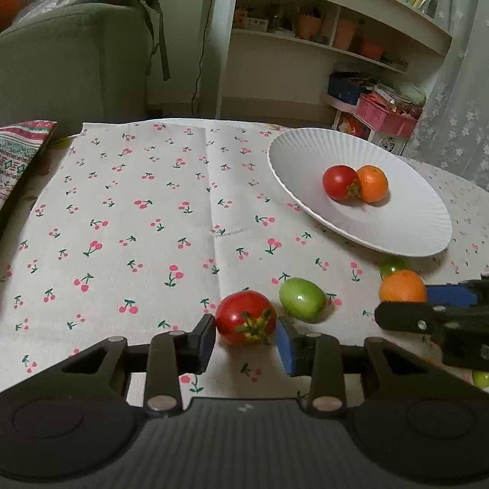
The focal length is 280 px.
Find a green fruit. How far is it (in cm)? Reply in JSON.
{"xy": [302, 299], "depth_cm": 18.1}
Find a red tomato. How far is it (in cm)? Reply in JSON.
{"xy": [246, 316], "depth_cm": 14.6}
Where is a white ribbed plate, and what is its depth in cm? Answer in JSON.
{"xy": [409, 225], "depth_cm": 25.8}
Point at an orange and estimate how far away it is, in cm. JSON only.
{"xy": [403, 286], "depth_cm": 15.9}
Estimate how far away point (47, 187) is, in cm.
24.6
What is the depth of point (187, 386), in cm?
15.2
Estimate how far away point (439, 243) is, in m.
0.214
